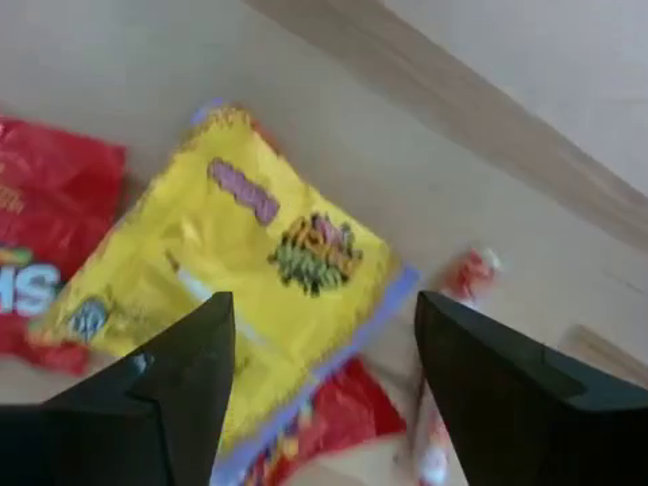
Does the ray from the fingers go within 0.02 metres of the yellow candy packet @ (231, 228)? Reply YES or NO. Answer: NO
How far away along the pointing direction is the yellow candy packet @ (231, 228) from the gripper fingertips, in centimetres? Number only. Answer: 1.7
